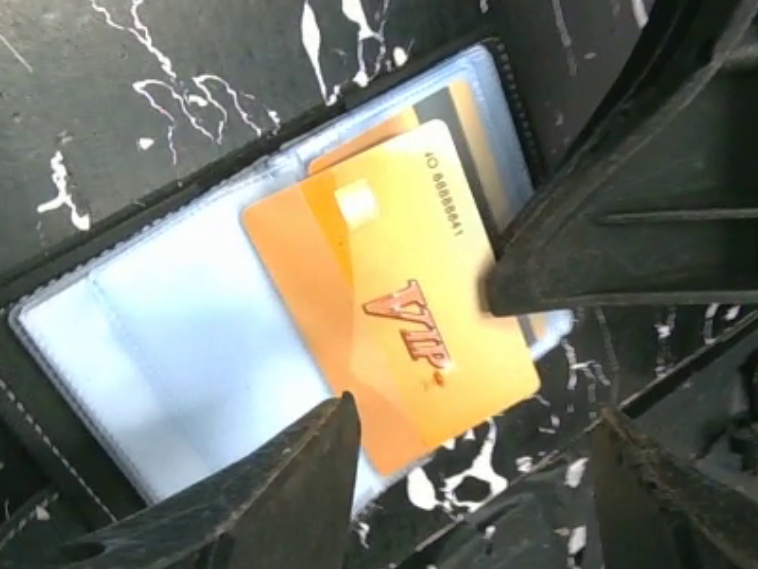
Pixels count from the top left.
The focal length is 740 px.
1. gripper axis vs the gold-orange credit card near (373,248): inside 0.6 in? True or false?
false
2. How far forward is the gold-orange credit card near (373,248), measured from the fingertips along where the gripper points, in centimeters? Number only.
5.6
